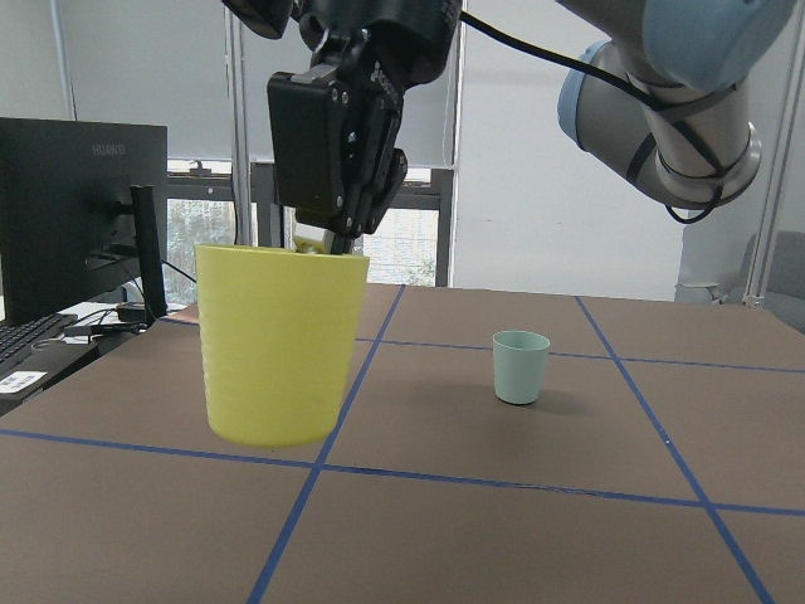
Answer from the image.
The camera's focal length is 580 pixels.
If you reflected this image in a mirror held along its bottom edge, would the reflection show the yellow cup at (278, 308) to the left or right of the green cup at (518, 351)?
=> left
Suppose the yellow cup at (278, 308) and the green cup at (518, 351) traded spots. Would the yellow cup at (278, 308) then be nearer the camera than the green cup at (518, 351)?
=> no
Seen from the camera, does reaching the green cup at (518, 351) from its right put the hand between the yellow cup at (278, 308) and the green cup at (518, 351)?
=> no
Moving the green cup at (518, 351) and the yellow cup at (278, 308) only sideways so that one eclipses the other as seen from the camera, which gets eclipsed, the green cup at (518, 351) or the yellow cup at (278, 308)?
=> the green cup
